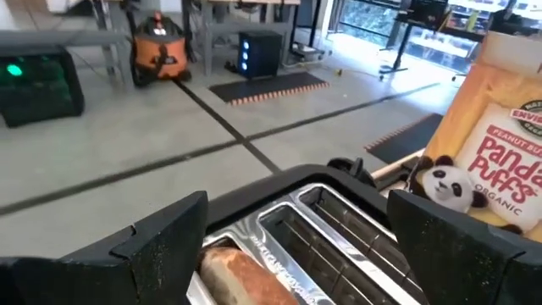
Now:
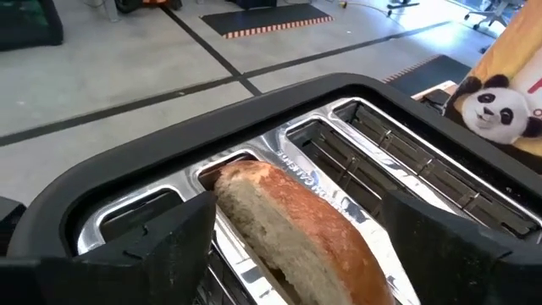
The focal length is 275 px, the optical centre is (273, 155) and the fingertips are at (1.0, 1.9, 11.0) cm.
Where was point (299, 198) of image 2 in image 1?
[254, 277]
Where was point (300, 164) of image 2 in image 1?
[267, 245]
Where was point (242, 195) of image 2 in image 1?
[219, 272]
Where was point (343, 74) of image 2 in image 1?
[308, 165]
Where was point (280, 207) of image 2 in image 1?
[240, 283]
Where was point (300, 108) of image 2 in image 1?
[271, 196]
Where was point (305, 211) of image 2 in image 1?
[257, 286]
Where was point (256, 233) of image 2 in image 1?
[229, 302]
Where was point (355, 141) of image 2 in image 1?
[315, 223]
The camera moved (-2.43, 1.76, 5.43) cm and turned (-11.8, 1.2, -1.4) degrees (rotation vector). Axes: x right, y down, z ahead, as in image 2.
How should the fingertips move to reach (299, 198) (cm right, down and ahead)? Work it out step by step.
Match in image 1: (254, 277)
Lens distortion: small
Corrected for the turn = (254, 277) rotated by (11.8, -1.2, 1.4) degrees = (247, 214)
Disparity in x = 247 - 299 = -52 px
Pixels from centre = 247 - 273 = -26 px
Depth = (focal length · move right - pixels from centre · move ahead) / disparity = (275 · (-2.43) - (-26) · 5.43) / (-52) = (-668.25 - (-141.18)) / (-52) = -527.07 / (-52) = 10.1 cm
Right of the camera = (x - centre x) · depth / focal length = (299 - 273) · 10.1 / 275 = 1.0 cm
Down from the camera = (y - centre y) · depth / focal length = (198 - 155) · 10.1 / 275 = 1.6 cm
Offset = (right, down, depth) - fingertips = (1.0, 1.6, 10.1) - (1.0, 1.9, 11.0) = (0.0, -0.3, -0.9) cm
Between the fingers? yes
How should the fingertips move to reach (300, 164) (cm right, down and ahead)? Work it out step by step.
Match in image 1: (267, 245)
Lens distortion: small
Corrected for the turn = (267, 245) rotated by (11.8, -1.2, 1.4) degrees = (260, 185)
Disparity in x = 260 - 300 = -40 px
Pixels from centre = 260 - 273 = -13 px
Depth = (focal length · move right - pixels from centre · move ahead) / disparity = (275 · (-2.43) - (-13) · 5.43) / (-40) = (-668.25 - (-70.59)) / (-40) = -597.66 / (-40) = 14.9 cm
Right of the camera = (x - centre x) · depth / focal length = (300 - 273) · 14.9 / 275 = 1.5 cm
Down from the camera = (y - centre y) · depth / focal length = (164 - 155) · 14.9 / 275 = 0.5 cm
Offset = (right, down, depth) - fingertips = (1.5, 0.5, 14.9) - (1.0, 1.9, 11.0) = (0.5, -1.4, 3.9) cm
Between the fingers? no
